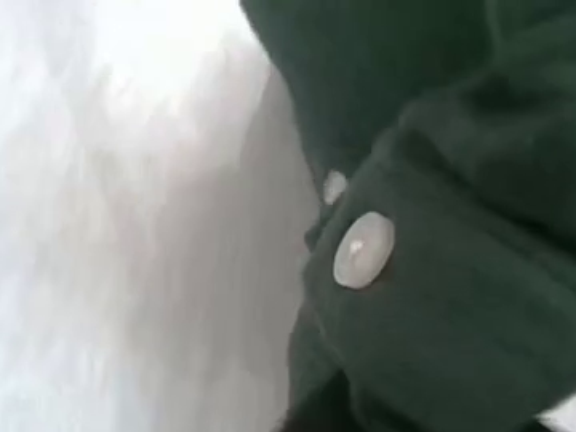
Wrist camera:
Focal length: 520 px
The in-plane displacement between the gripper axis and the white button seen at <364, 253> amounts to 0.8 cm to the left and 3.2 cm up.
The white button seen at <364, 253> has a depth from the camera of 8.3 cm.
